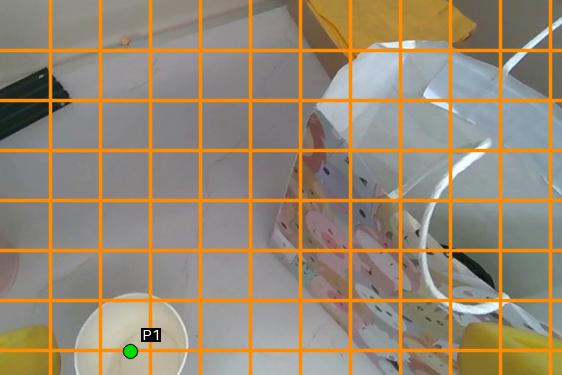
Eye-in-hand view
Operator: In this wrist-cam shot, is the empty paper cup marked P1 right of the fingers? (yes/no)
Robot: No
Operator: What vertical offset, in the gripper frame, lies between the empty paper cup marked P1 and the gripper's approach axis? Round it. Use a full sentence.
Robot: To line the gripper up with the empty paper cup marked P1 in its own frame, it must move 25 cm down.
